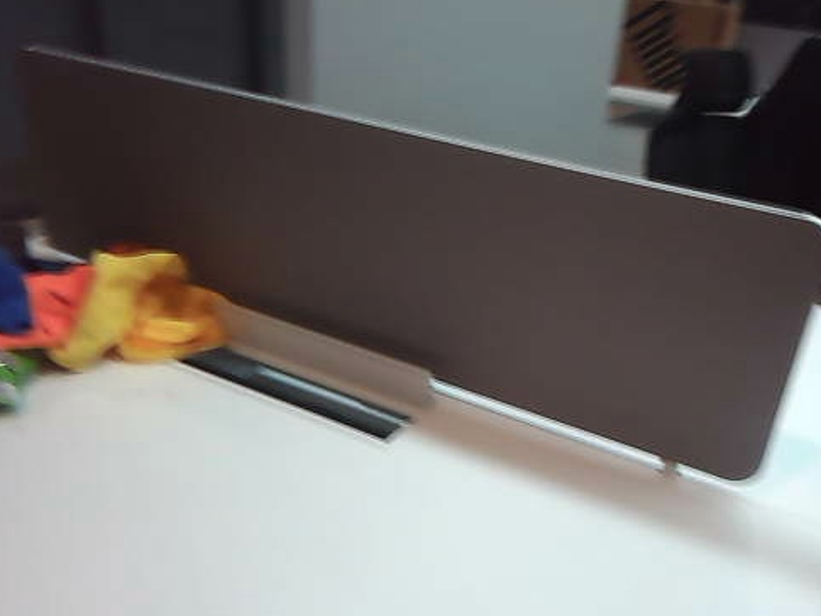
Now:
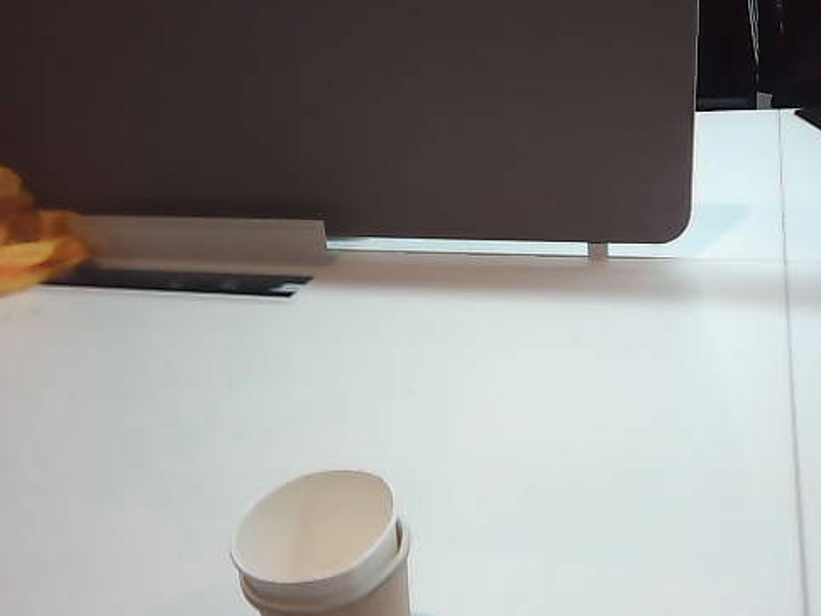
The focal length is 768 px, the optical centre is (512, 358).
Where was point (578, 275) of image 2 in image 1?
[646, 487]
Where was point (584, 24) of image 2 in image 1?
[707, 290]
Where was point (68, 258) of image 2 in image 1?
[206, 341]
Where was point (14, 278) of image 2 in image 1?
[157, 350]
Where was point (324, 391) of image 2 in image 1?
[400, 570]
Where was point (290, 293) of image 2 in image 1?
[389, 436]
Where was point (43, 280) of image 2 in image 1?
[180, 356]
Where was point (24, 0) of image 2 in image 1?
[229, 123]
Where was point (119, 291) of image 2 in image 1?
[244, 389]
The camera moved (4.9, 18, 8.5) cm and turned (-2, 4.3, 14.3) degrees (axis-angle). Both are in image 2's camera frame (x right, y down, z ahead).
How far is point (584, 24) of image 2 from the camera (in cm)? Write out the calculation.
Same point in image 1: (707, 290)
Lens distortion: small
Without the rotation = (707, 290) rotated by (2, -4.3, -14.3) degrees = (622, 226)
Shift in y = 226 - 24 = 202 px
Pixels from centre = 226 - 358 = -132 px
Depth = (focal length * move down - pixels from centre * move ahead) / shift = (768 * 18 - (-132) * 8.5) / 202 = (13824 - (-1122)) / 202 = 14946 / 202 = 74.0 cm
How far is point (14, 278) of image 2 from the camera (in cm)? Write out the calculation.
Same point in image 1: (157, 350)
Lens distortion: small
Without the rotation = (157, 350) rotated by (2, -4.3, -14.3) degrees = (92, 421)
Shift in y = 421 - 278 = 143 px
Pixels from centre = 421 - 358 = 63 px
Depth = (focal length * move down - pixels from centre * move ahead) / shift = (768 * 18 - 63 * 8.5) / 143 = (13824 - 535.5) / 143 = 13288.5 / 143 = 92.9 cm
